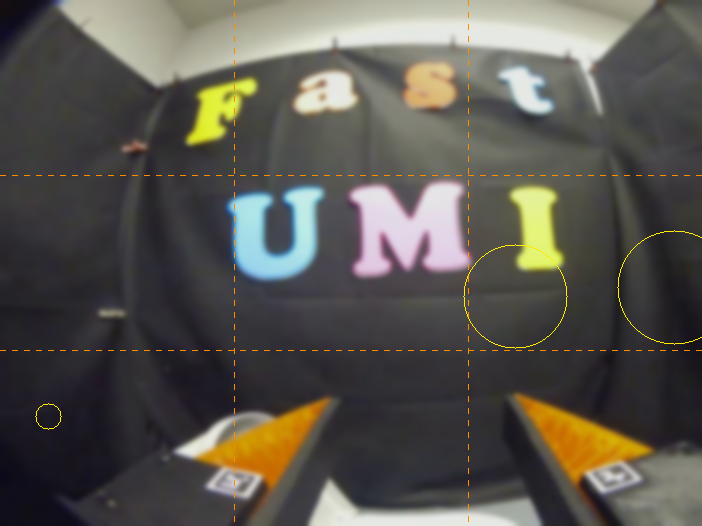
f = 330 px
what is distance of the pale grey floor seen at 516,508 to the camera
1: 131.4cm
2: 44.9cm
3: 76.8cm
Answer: 3
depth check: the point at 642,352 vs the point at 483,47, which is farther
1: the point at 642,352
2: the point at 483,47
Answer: 2
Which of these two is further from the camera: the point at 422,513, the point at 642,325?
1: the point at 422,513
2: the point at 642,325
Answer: 1
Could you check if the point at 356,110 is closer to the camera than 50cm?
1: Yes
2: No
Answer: 2
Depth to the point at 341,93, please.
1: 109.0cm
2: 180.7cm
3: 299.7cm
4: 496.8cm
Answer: 1
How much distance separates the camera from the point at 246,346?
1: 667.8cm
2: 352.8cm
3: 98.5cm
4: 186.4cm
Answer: 3
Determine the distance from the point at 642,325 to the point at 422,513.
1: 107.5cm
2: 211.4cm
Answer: 1
